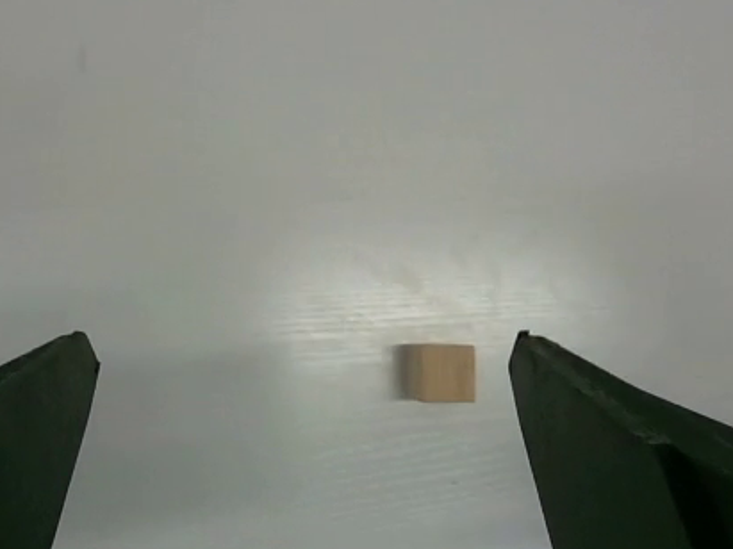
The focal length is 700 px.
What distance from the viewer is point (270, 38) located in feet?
1.284

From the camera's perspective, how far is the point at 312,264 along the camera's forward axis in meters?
0.385

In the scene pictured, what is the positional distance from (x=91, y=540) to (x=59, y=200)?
0.577ft

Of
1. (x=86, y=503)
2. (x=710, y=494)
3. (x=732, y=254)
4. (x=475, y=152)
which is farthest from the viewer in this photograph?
(x=732, y=254)

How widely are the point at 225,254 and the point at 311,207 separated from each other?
54 mm

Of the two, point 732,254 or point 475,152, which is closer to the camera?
point 475,152

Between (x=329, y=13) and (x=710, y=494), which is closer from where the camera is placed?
(x=710, y=494)

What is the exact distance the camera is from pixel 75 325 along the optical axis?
0.355m

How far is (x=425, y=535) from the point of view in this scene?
0.386 m

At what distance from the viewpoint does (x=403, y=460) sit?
1.269ft

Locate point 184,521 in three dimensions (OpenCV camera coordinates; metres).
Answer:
(-0.094, 0.128, 0.358)

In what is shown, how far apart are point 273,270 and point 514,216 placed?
0.476ft

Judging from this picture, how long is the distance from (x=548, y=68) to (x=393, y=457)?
9.80 inches

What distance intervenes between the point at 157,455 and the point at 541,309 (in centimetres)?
22.9

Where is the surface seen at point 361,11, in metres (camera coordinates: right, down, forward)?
(-0.003, -0.154, 0.405)

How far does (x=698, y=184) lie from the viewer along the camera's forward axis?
44.4cm

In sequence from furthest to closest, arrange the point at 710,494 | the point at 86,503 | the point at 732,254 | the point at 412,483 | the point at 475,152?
1. the point at 732,254
2. the point at 475,152
3. the point at 412,483
4. the point at 86,503
5. the point at 710,494

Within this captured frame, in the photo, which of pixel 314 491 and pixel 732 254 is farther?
pixel 732 254

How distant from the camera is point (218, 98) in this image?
38.2cm

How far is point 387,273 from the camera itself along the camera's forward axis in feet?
1.294

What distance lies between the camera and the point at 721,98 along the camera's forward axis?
0.454m

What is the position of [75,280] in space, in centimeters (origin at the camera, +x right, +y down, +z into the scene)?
(-15.2, 0.3, 35.7)

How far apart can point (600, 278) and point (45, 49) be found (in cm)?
34.0
